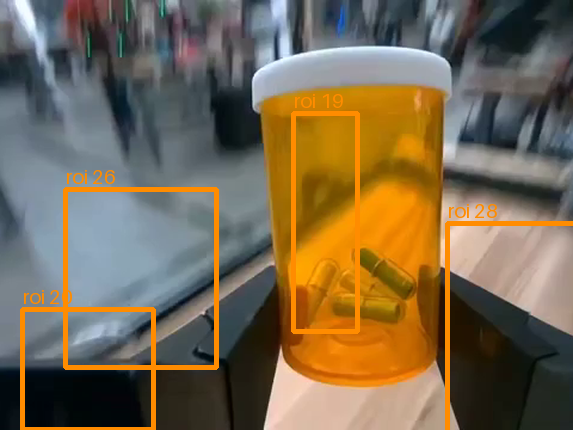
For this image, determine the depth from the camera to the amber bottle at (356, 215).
Approx. 84 millimeters
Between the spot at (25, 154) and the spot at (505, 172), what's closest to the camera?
The spot at (505, 172)
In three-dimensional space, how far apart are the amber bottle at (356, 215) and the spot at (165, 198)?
Approx. 2918 millimeters
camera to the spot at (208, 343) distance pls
Approx. 65 millimeters
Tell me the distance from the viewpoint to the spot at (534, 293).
Approx. 415 millimeters
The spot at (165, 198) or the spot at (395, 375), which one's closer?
The spot at (395, 375)
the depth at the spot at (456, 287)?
Approx. 86 millimeters
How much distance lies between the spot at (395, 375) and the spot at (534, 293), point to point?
Approx. 423 millimeters
